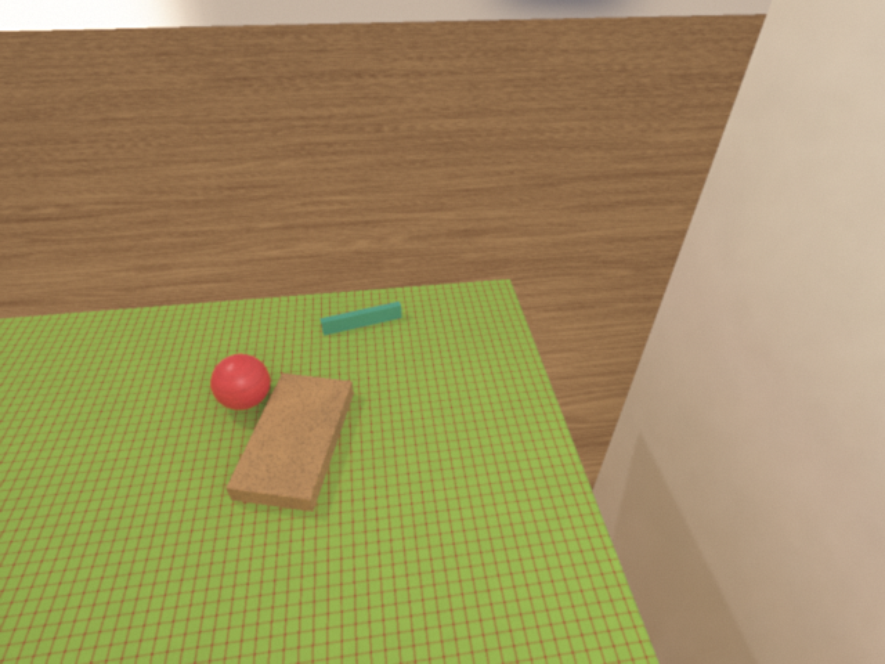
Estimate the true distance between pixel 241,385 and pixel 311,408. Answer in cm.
7.0 centimeters
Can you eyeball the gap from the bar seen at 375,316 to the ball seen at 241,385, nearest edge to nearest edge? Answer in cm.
9.1 centimeters
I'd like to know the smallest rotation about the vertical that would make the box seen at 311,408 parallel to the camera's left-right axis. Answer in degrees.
82 deg
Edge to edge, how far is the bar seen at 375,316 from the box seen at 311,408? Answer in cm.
8.3 centimeters
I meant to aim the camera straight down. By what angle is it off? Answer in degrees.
47 deg
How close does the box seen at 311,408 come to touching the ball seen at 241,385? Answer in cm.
0.5 centimeters
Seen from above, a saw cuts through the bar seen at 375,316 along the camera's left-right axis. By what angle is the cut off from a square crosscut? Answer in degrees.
69 deg
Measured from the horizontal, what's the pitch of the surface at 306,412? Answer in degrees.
0 deg
